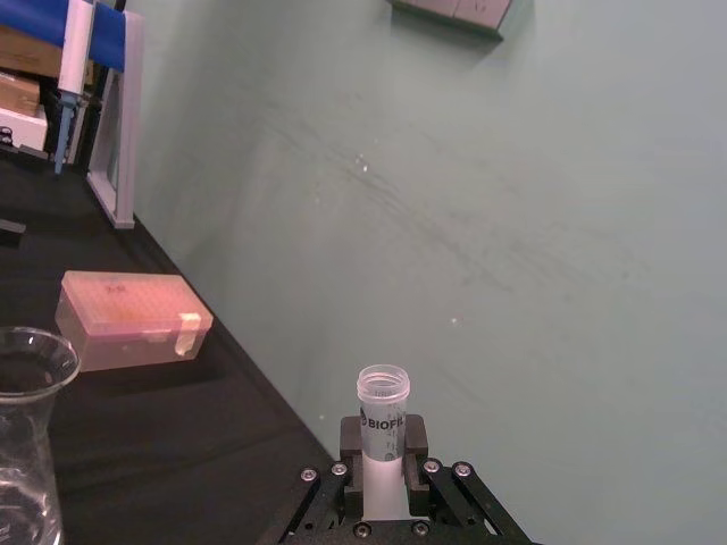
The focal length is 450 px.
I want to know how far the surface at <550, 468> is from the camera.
The surface at <550, 468> has a depth from the camera of 646 mm.

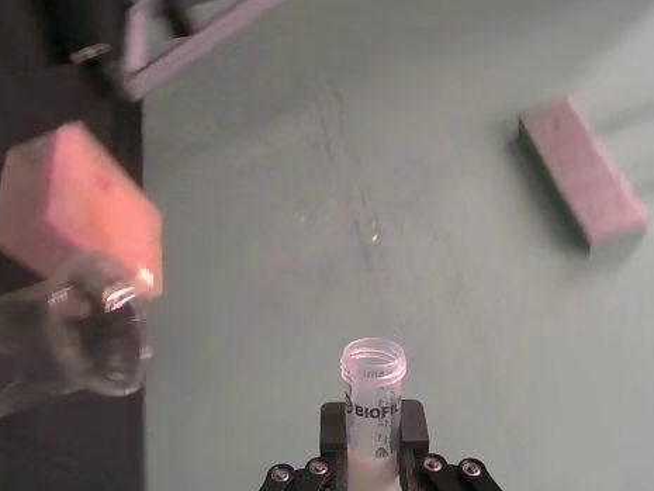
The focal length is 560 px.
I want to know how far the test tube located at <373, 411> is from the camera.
The test tube located at <373, 411> has a depth from the camera of 146 mm.

